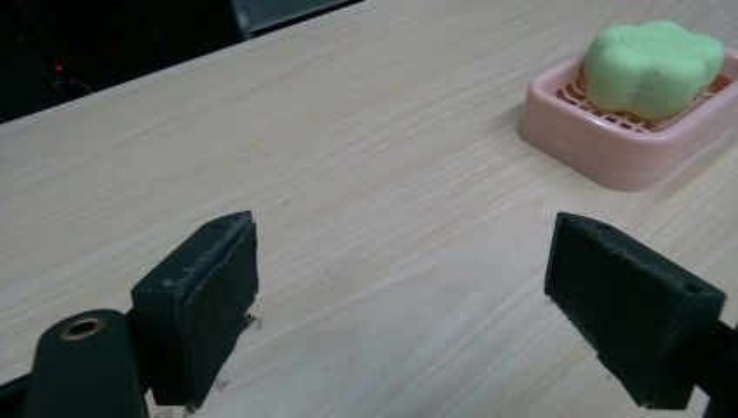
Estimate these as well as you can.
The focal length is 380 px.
Input: what is distance of the dish at [611, 147] to the camera
Output: It's about 0.197 m away.
Input: what is distance of the soap at [653, 65] to the camera
Output: It's about 0.197 m away.
Input: what is distance of the surface at [281, 326] to the camera
Output: It's about 0.177 m away.
Input: what is distance of the surface at [575, 93] to the camera
Output: It's about 0.241 m away.
